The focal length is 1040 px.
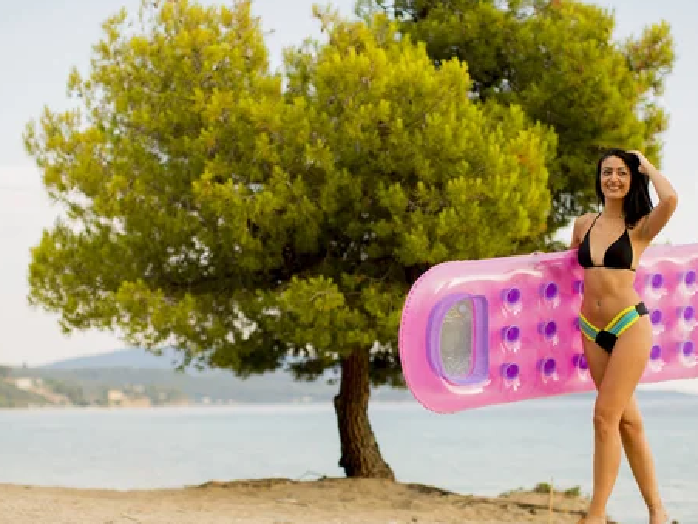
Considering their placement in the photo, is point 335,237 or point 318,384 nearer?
point 335,237

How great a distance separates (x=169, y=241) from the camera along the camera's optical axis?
10221 mm

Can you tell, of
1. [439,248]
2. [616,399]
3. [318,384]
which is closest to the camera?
[616,399]

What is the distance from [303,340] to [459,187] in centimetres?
195

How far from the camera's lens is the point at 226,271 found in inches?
407

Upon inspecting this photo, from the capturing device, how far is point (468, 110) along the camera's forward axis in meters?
9.34

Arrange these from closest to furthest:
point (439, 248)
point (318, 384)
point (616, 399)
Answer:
point (616, 399)
point (439, 248)
point (318, 384)

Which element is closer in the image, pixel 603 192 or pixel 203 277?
pixel 603 192

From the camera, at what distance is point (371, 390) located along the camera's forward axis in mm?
11881

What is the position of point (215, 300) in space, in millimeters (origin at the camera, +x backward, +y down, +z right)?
(-10171, 376, -1299)

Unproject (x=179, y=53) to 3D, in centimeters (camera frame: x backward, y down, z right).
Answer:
(-998, -199, -161)

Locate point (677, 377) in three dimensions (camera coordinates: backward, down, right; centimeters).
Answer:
(-701, 78, 222)

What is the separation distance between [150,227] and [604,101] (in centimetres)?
461

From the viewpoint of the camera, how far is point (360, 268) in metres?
9.91

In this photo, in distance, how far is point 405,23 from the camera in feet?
36.3

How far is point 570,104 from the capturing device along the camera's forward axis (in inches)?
411

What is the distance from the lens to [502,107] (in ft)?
33.3

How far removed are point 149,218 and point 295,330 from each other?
1869 mm

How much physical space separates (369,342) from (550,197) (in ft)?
7.56

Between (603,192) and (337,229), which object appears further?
(337,229)

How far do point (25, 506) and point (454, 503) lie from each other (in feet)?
13.5

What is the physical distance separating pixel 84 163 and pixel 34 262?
1.24m

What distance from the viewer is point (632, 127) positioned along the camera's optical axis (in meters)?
10.5
